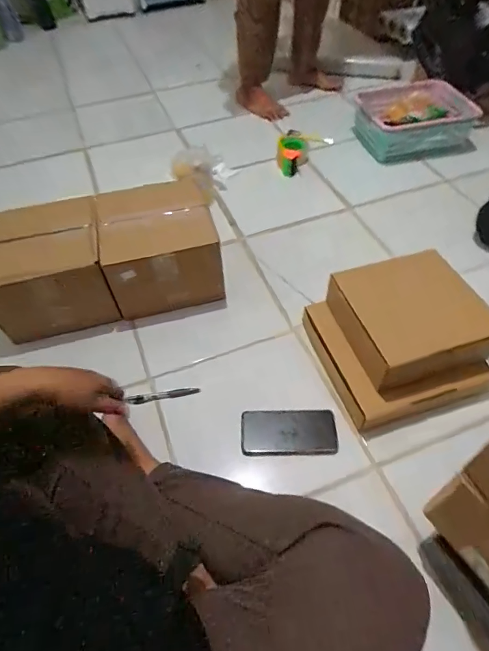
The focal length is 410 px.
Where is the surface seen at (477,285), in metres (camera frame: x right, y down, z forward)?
(0.563, -0.097, 1.001)

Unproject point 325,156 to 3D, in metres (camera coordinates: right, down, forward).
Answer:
(0.261, -0.545, 1.338)

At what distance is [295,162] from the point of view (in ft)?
3.899

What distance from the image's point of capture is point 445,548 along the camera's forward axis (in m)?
0.526

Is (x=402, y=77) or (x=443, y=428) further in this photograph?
(x=402, y=77)

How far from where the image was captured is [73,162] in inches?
56.08

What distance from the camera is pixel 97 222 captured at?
837 mm

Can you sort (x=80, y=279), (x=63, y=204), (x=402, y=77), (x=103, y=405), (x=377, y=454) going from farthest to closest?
(x=402, y=77) > (x=63, y=204) > (x=80, y=279) > (x=377, y=454) > (x=103, y=405)

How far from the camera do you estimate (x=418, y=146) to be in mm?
1247

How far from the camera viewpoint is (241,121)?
4.592 feet

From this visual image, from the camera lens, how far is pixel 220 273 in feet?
2.833

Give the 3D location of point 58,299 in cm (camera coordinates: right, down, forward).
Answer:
(-36.6, -5.1, 81.7)

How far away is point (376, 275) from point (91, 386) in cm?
52.8

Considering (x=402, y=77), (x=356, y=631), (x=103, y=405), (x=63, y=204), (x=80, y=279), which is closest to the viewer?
(x=356, y=631)

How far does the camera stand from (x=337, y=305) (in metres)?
0.801

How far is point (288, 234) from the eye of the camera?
108.1 cm

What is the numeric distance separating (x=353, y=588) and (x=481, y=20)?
1.563m

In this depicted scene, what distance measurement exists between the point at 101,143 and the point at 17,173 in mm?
311

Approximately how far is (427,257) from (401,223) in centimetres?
51.9

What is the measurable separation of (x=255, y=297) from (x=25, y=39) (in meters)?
2.105

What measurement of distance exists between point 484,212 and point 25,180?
4.744 feet

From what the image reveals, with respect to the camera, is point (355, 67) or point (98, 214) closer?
point (98, 214)

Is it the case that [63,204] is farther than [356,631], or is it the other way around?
[63,204]
